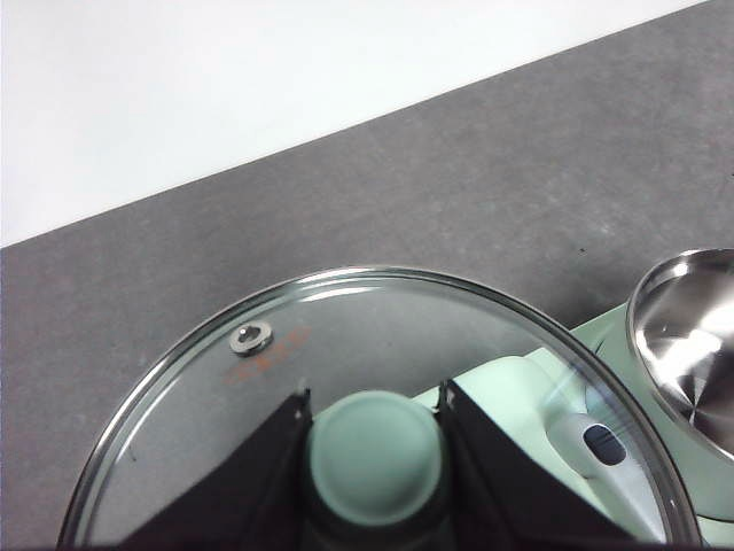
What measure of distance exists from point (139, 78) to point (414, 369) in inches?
17.53

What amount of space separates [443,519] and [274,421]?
0.036m

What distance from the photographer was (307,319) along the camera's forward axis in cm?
16.6

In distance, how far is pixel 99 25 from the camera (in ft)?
1.413

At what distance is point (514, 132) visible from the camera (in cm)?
64.0

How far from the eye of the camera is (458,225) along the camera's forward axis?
554mm

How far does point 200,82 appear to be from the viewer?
1.679ft

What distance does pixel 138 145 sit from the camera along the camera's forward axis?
0.532m

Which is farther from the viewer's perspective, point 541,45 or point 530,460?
point 541,45

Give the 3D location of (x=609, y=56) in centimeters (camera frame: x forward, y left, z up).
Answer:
(72.8, -32.5, 30.4)

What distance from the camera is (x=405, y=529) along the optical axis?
9.2cm

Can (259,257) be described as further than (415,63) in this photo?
No

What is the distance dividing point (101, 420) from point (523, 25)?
2.128ft

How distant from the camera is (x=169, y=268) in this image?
526 mm

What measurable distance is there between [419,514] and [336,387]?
0.230 feet

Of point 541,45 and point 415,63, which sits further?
point 541,45

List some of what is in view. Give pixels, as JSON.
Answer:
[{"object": "glass lid", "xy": [379, 402]}]

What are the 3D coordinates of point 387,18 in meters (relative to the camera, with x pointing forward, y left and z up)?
(0.559, -0.012, 0.275)
